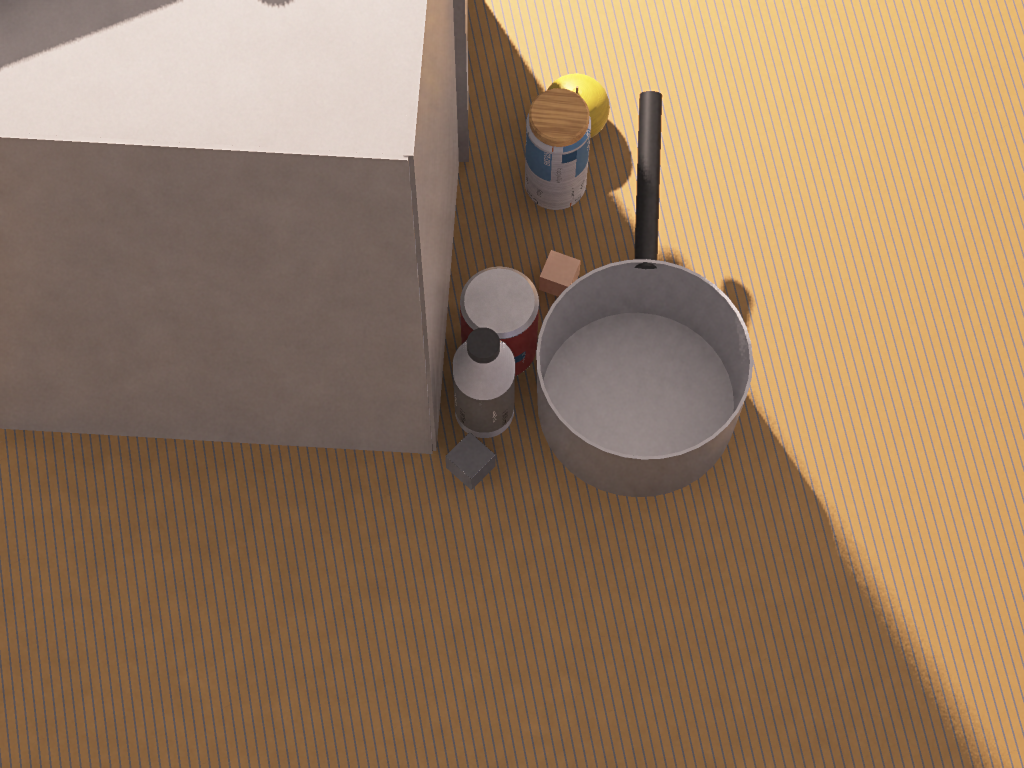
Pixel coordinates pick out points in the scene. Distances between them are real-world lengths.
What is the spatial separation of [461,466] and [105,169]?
58.4 centimetres

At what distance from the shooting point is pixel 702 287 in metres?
1.982

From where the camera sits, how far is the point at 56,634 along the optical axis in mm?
1956

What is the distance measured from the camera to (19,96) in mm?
1483

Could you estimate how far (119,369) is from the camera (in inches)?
73.55

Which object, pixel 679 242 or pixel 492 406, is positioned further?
pixel 679 242

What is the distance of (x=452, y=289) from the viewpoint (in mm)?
2089

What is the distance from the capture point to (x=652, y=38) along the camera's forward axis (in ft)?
7.211

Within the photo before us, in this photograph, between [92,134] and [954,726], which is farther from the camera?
[954,726]

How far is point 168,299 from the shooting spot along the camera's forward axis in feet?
5.634

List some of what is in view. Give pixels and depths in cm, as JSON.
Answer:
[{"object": "can", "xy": [503, 311], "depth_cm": 196.1}, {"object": "pot", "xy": [642, 359], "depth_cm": 205.8}]

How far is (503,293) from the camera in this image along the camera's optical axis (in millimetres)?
1968

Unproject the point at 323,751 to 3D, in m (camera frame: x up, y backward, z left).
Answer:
(-0.335, -1.917, 0.172)

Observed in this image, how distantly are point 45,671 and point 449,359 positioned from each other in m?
0.484

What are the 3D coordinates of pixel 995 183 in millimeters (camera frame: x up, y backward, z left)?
(204, -2137, -491)

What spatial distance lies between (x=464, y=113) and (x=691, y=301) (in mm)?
287

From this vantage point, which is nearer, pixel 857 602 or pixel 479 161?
pixel 857 602

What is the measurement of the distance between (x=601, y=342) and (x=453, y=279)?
16.2 cm
